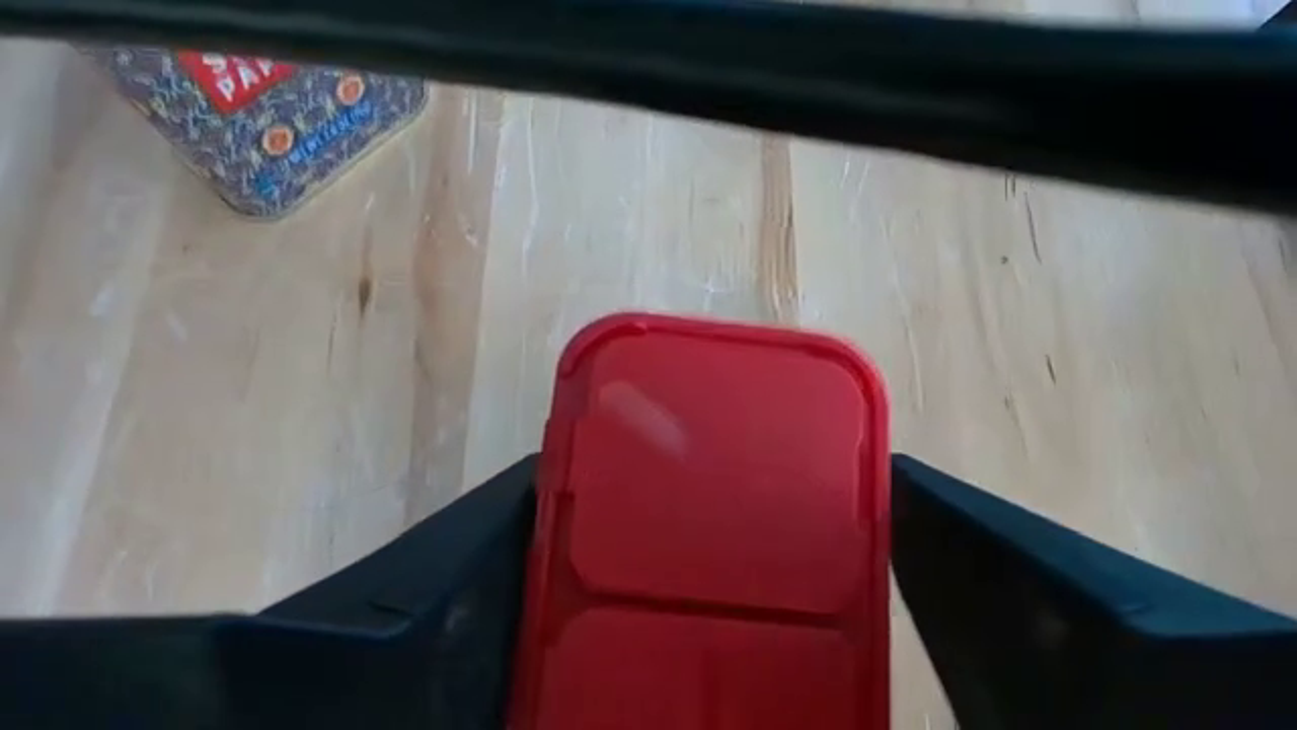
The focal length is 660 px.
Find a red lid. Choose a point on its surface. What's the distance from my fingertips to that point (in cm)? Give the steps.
Where the fingertips would meet: pixel (719, 481), depth ≈ 10.9 cm
Red lid: pixel (704, 621), depth ≈ 7.8 cm
Ahead = object depth − fingertip depth = 7.8 − 10.9 = -3.1 cm
Right of the fingertips ≈ -0.5 cm
Down from the fingertips ≈ 1.1 cm
Distance = √(ahead² + right² + down²) = √((-3.1)² + (-0.5)² + 1.1²) = 3.3 cm
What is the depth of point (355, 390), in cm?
16.8
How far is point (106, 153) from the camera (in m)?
0.18
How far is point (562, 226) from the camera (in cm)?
18.6
